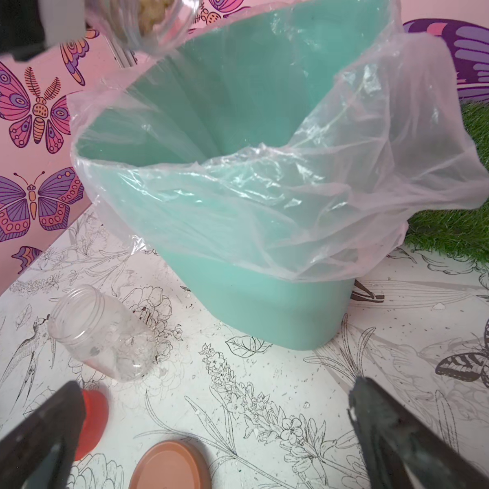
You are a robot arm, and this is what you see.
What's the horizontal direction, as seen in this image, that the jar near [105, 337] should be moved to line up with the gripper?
right
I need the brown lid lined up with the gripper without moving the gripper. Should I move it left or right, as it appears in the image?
right
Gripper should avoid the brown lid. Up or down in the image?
up
